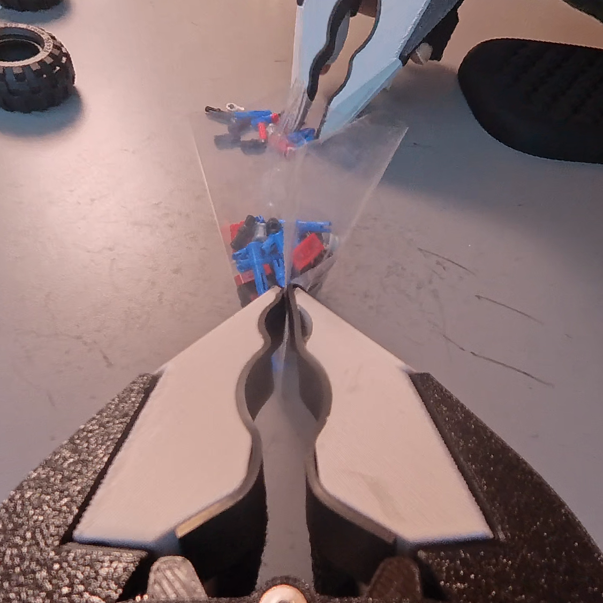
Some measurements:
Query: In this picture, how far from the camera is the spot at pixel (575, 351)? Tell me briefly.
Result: The spot at pixel (575, 351) sits about 22.6 cm away.
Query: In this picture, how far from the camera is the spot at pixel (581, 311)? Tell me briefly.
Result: The spot at pixel (581, 311) sits about 24.2 cm away.
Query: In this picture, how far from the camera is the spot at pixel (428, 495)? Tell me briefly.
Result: The spot at pixel (428, 495) sits about 6.8 cm away.
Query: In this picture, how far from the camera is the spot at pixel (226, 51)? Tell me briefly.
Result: The spot at pixel (226, 51) sits about 33.2 cm away.
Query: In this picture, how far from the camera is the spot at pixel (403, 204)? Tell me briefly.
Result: The spot at pixel (403, 204) sits about 26.9 cm away.
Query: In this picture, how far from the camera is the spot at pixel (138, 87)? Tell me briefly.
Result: The spot at pixel (138, 87) sits about 29.1 cm away.
